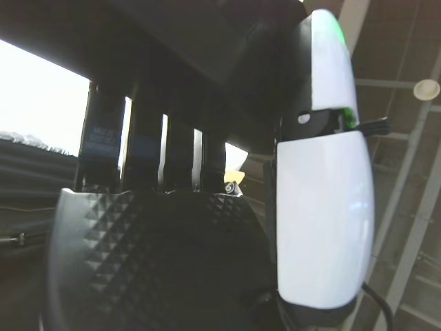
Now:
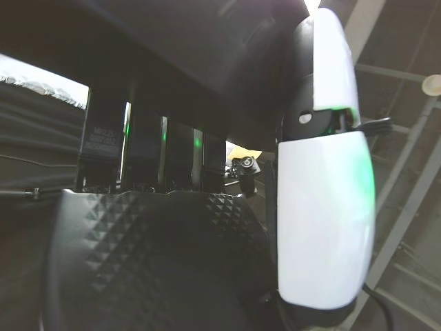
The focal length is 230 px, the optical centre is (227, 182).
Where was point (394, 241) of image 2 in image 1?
[412, 252]
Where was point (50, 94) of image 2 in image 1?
[19, 142]
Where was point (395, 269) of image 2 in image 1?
[418, 281]
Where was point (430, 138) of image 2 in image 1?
[431, 141]
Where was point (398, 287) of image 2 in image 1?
[424, 301]
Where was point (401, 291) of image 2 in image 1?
[428, 305]
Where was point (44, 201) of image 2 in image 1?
[31, 247]
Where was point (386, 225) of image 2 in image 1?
[400, 235]
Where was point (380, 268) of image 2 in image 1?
[401, 283]
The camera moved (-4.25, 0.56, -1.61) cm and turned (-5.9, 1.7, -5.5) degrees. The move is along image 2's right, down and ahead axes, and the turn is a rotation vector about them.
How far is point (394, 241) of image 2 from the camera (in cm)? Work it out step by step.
In image 1: (412, 252)
Lens distortion: too large to triangulate
Depth ≈ 201.1 cm
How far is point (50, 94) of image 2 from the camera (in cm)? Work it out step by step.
In image 1: (19, 142)
Lens distortion: too large to triangulate
Depth ≈ 28.8 cm
